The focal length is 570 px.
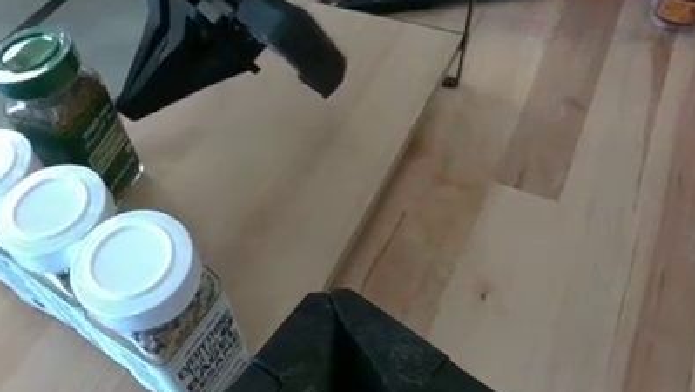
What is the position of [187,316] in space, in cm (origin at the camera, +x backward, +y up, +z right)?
(-19.9, -4.4, -5.9)

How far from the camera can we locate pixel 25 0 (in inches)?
80.67

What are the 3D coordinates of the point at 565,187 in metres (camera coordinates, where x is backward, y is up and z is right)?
(-0.400, 0.005, 0.144)

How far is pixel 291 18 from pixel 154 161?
170mm

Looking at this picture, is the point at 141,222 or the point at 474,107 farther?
the point at 474,107

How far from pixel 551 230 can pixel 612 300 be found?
0.181ft

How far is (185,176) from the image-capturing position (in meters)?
0.354

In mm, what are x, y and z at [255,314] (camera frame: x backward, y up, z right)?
(-294, -63, -49)

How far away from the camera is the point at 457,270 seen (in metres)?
0.361

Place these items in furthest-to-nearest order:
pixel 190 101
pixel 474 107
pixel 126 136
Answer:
pixel 474 107
pixel 190 101
pixel 126 136

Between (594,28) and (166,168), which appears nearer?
(166,168)

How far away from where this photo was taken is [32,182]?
0.689 ft

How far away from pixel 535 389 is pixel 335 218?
14.2 cm

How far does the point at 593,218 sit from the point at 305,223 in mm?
188

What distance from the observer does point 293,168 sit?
0.357 m

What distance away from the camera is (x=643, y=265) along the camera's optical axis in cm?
36.2

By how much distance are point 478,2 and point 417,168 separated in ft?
0.685

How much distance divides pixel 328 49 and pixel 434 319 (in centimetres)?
17.2

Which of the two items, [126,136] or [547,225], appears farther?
[547,225]

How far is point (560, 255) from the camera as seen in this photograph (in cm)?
36.7

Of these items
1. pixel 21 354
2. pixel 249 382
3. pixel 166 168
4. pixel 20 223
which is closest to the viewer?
pixel 249 382

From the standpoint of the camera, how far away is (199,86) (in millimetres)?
316

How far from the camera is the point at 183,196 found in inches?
13.56
